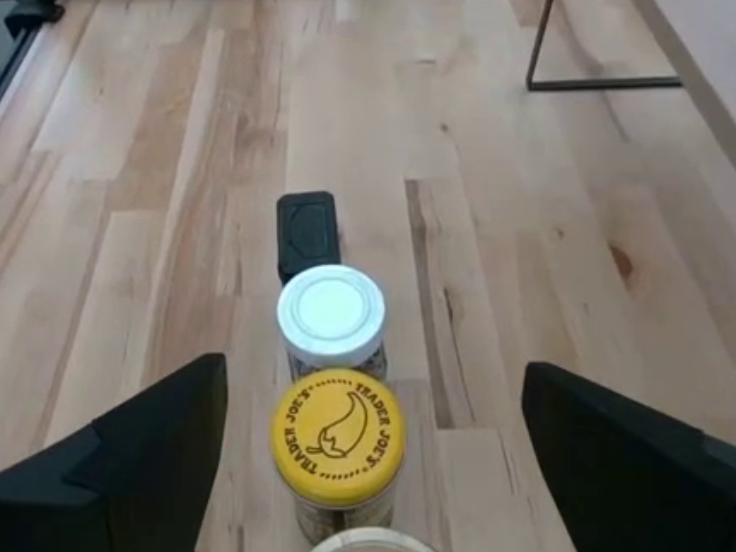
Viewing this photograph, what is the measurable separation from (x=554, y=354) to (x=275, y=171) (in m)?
0.243

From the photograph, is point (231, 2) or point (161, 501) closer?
point (161, 501)

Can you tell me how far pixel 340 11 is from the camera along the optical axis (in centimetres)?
57.4

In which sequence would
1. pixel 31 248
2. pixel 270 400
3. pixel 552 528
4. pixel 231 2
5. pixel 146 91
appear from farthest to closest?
pixel 231 2 → pixel 146 91 → pixel 31 248 → pixel 270 400 → pixel 552 528

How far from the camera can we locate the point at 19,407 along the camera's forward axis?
31.1cm

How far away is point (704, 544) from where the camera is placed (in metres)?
0.065

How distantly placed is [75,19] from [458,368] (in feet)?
1.820

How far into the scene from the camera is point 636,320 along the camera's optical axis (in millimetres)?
351

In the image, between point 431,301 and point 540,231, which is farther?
point 540,231

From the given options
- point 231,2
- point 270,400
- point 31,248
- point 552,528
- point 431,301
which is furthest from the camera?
point 231,2

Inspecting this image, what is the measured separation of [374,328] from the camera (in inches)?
8.67

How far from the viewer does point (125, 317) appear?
1.148 ft

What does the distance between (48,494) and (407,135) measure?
1.409ft

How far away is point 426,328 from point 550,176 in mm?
168

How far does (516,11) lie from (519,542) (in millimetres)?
501

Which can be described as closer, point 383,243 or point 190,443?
point 190,443

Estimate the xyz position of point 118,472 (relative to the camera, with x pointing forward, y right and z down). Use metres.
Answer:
(0.059, -0.028, 0.022)

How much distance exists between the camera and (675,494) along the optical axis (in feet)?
0.228

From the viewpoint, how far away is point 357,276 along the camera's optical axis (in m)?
0.236

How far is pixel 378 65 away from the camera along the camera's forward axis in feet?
1.690

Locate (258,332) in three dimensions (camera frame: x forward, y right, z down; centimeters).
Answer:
(34.4, -6.9, 3.6)

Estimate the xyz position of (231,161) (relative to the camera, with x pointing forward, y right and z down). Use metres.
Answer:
(0.439, -0.110, -0.092)

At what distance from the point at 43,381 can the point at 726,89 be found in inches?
15.26
